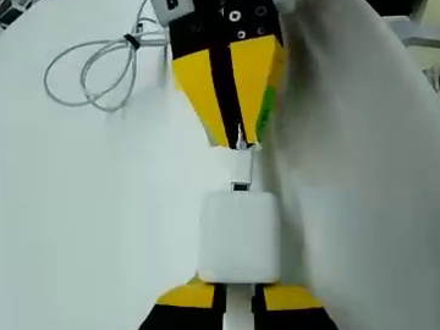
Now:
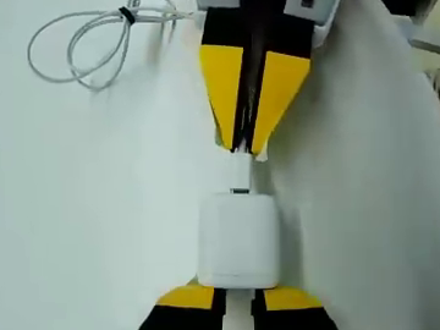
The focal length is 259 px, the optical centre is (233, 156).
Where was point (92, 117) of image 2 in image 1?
[106, 136]
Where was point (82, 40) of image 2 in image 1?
[93, 67]
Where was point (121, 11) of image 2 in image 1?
[126, 38]
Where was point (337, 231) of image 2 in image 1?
[343, 222]
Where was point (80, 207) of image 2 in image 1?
[96, 217]
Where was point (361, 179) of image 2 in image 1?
[362, 169]
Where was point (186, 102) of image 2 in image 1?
[190, 114]
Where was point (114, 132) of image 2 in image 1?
[126, 147]
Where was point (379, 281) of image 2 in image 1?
[391, 271]
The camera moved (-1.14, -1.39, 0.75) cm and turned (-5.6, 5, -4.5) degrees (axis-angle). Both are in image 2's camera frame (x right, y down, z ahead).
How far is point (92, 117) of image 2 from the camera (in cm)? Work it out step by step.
Match in image 1: (106, 136)
Lens distortion: too large to triangulate
Estimated depth ≈ 16.8 cm
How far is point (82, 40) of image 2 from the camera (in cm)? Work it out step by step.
Match in image 1: (93, 67)
Lens distortion: too large to triangulate
Estimated depth ≈ 19.9 cm
